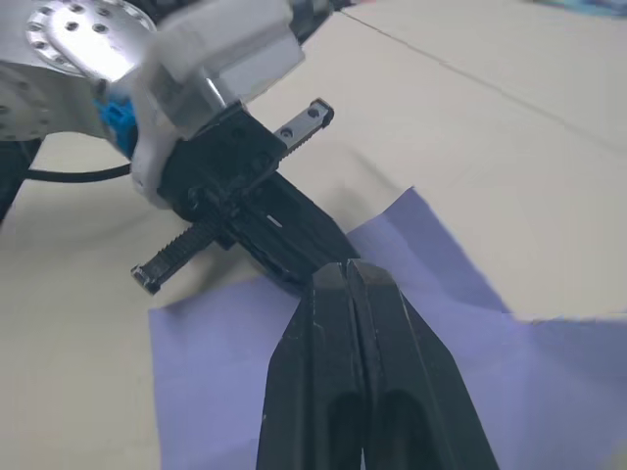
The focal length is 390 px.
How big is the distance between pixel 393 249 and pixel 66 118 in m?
0.181

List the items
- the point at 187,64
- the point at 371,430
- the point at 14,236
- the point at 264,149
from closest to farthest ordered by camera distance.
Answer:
the point at 371,430 < the point at 187,64 < the point at 264,149 < the point at 14,236

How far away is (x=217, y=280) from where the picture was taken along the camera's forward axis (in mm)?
198

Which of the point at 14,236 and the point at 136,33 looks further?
the point at 14,236

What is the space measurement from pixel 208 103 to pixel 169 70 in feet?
0.043

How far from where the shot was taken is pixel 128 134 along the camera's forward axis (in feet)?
0.547

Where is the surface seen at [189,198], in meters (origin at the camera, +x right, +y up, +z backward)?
(-0.053, 0.015, -0.165)

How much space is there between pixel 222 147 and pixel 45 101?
0.100 metres

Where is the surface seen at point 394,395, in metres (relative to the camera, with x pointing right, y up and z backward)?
(0.012, -0.025, -0.058)

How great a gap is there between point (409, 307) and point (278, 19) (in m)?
0.092

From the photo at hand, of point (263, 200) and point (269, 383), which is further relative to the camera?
point (263, 200)

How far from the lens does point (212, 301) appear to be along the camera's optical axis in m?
0.190

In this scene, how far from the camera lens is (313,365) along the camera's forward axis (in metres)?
0.060

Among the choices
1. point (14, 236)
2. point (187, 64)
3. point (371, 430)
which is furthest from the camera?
point (14, 236)

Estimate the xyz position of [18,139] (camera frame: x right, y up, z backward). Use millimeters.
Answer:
(-158, 49, -202)

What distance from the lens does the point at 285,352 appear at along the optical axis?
0.218ft

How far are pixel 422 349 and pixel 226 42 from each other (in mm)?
92

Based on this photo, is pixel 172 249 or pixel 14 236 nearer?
pixel 172 249

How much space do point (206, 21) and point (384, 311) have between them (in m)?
0.087

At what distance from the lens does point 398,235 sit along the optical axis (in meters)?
0.205

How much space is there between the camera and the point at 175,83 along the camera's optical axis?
0.107m

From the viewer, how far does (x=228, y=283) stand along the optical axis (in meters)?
0.196

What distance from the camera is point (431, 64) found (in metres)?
0.388
